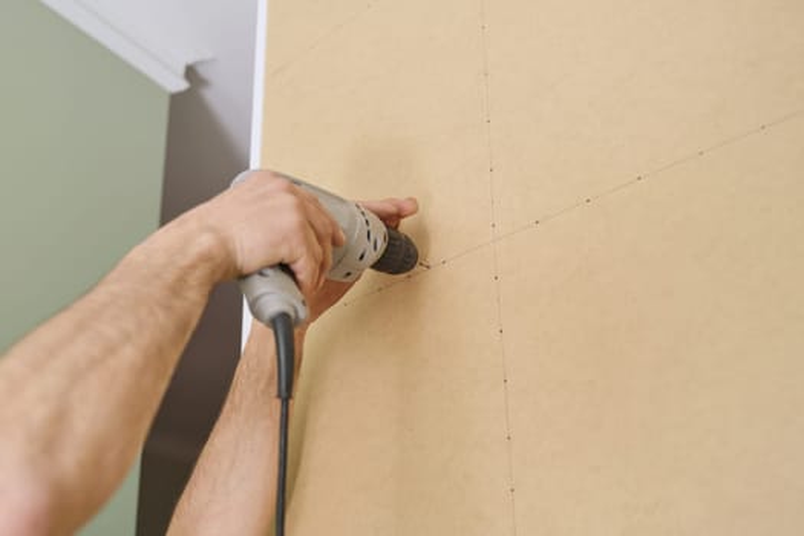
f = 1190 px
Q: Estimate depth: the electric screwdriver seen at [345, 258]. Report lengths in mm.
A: 1104 mm.
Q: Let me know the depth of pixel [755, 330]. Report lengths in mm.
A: 890 mm.
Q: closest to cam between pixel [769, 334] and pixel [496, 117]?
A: Pixel [769, 334].
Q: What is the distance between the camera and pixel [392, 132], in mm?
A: 1246 mm.
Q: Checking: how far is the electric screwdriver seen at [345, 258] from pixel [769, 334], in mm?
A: 398 mm.
